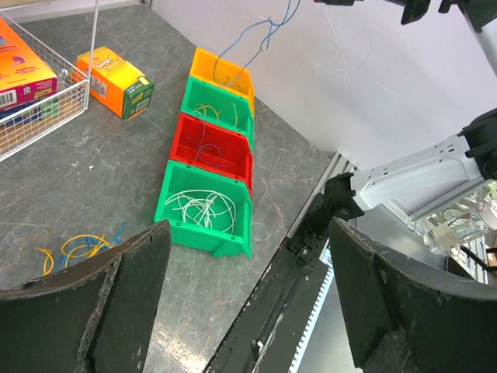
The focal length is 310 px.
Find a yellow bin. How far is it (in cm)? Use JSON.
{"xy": [204, 60], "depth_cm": 73.9}
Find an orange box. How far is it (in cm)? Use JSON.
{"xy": [28, 81], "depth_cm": 41.8}
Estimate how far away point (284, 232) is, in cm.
64.0
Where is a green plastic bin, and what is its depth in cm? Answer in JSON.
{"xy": [182, 176], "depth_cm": 52.4}
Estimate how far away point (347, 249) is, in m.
0.120
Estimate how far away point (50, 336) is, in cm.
6.0
